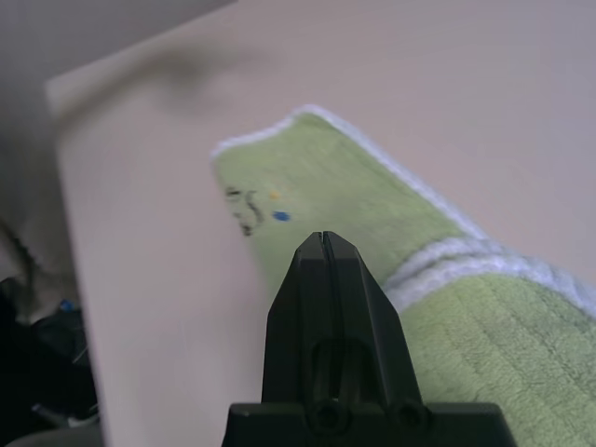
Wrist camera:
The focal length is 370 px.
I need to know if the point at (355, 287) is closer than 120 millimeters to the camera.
yes

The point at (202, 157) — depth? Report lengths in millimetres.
around 332 millimeters

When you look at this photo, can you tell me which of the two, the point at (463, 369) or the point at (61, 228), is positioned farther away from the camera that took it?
the point at (61, 228)

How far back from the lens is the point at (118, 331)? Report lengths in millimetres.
around 237 millimeters

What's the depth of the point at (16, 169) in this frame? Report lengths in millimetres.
around 889 millimeters

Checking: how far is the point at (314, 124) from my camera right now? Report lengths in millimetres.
around 311 millimeters

